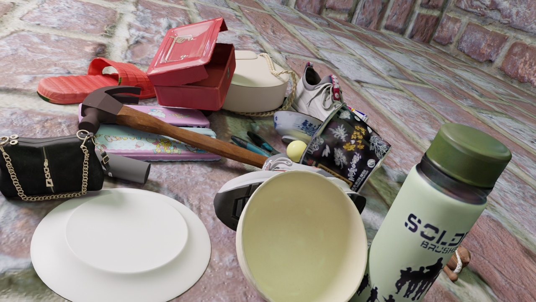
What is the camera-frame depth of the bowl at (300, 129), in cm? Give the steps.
Edge pixels: (273, 122), (322, 123)
Real size parallel to the image plane ≈ 9.4 cm
Size in pixels = √((322 − 273)² + (123 − 122)²) = 49 px
Focal length ≈ 380 px
Distance = focal length × real size ÷ size in pixels = 380 × 9.4 ÷ 49 = 72.9 cm
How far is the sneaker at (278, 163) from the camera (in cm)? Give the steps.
Edge pixels: (216, 216), (361, 195)
Real size parallel to the image plane ≈ 20.8 cm
Size in pixels = √((361 − 216)² + (216 − 195)²) = 147 px
Distance = focal length × real size ÷ size in pixels = 380 × 20.8 ÷ 147 = 53.8 cm
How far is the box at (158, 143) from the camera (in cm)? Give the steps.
Edge pixels: (96, 132), (215, 137)
Real size parallel to the image plane ≈ 19.6 cm
Size in pixels = √((215 − 96)² + (137 − 132)²) = 119 px
Distance = focal length × real size ÷ size in pixels = 380 × 19.6 ÷ 119 = 62.6 cm
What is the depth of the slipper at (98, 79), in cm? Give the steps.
Edge pixels: (37, 87), (149, 78)
Real size parallel to the image plane ≈ 21.4 cm
Size in pixels = √((149 − 37)² + (87 − 78)²) = 112 px
Distance = focal length × real size ÷ size in pixels = 380 × 21.4 ÷ 112 = 72.6 cm
